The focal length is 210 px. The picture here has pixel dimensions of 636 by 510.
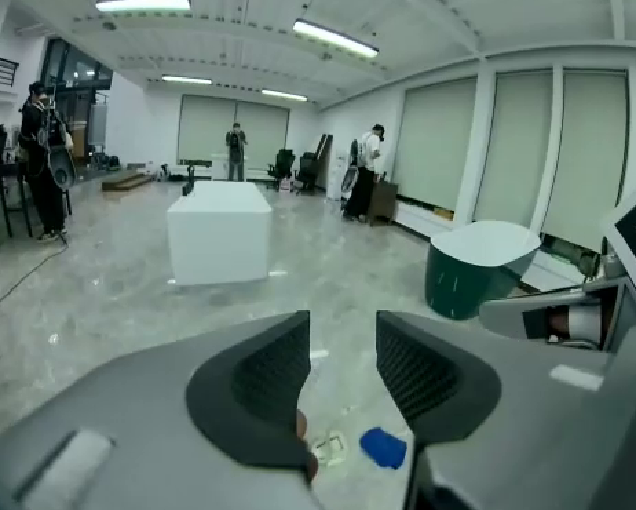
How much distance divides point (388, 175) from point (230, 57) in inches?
154.85

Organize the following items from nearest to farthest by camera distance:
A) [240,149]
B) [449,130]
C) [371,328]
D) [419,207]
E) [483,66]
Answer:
[371,328], [483,66], [449,130], [419,207], [240,149]

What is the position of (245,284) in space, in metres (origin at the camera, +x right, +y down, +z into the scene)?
(-0.555, 0.235, 1.608)

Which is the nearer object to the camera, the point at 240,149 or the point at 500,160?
the point at 500,160

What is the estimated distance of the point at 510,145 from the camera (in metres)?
1.613

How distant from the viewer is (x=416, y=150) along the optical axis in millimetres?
2940

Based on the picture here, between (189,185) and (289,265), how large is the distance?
1.167 metres

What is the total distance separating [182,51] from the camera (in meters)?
2.459

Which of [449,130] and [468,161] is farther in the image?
[449,130]

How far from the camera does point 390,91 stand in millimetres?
3020

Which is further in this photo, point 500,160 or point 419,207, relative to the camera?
point 419,207

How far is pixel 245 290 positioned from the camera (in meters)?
1.550

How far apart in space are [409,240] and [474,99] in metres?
2.242

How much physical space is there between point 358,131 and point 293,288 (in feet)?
13.309

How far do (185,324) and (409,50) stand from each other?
3967 mm

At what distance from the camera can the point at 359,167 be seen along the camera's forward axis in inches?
114.61

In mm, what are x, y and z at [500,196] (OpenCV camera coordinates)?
(2212, -631, 1897)

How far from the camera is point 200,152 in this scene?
5.104 m

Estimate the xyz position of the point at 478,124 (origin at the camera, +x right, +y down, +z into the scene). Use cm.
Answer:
(199.2, -156.4, 180.2)

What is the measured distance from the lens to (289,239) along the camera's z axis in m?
2.500

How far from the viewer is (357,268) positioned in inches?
79.18

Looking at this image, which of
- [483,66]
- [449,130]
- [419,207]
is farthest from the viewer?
[419,207]

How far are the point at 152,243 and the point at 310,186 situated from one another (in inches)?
172.84
